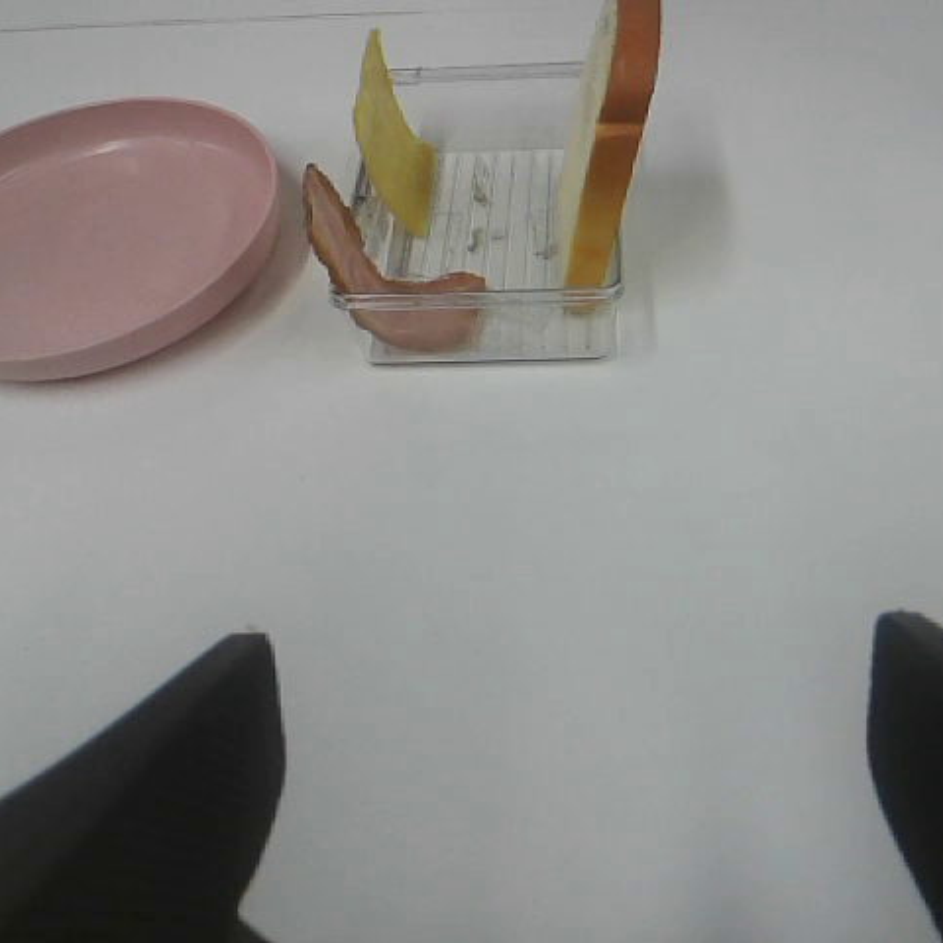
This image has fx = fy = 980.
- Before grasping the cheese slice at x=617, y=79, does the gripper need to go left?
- no
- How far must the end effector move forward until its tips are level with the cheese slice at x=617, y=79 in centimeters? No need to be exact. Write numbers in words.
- thirty-three centimetres
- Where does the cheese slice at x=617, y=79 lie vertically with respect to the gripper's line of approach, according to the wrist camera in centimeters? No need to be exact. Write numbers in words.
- six centimetres up
